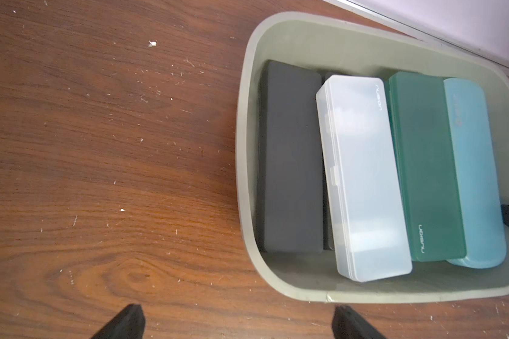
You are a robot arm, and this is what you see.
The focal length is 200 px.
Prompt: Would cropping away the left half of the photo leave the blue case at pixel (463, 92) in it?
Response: yes

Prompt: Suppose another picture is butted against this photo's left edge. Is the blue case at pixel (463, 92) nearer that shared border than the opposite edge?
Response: no

